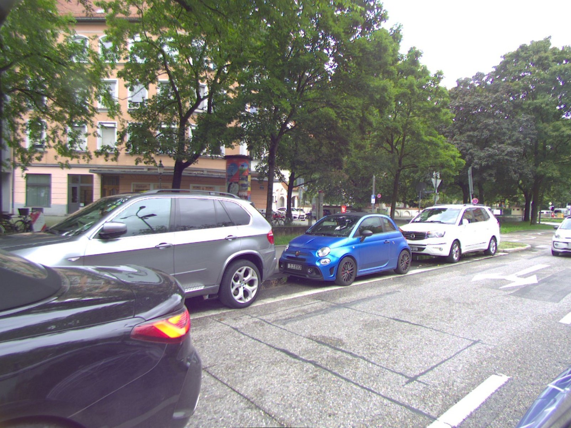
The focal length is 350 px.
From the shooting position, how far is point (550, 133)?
112ft

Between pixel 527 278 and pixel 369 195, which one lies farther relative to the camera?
pixel 369 195

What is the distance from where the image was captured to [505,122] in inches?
1158

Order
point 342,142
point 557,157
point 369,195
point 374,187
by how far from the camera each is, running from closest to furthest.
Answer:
point 342,142 → point 557,157 → point 374,187 → point 369,195

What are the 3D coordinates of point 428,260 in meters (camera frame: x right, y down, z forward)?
(4.54, 1.44, 11.46)

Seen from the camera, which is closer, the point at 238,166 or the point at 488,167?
the point at 238,166

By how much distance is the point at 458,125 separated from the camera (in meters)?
31.4

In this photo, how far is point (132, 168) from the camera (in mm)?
28455

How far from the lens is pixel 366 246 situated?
25.3ft

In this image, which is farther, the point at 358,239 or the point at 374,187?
the point at 374,187

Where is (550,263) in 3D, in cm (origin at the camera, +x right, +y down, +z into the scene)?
(786, 142, 1077)

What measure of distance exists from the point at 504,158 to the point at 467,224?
20708mm

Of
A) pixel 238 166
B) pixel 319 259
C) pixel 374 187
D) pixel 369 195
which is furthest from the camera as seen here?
pixel 369 195

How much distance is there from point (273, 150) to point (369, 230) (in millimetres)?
6868

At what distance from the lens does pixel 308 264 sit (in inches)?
284

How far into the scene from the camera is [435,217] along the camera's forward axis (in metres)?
13.0

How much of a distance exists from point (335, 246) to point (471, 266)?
5.04 m

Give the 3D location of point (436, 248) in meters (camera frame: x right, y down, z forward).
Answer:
(4.54, 0.98, 10.80)

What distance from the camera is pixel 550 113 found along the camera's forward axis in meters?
32.1

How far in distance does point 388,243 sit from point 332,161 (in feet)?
22.7

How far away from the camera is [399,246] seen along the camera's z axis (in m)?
8.62

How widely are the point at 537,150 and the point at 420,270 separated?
109ft

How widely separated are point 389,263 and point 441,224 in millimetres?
3706
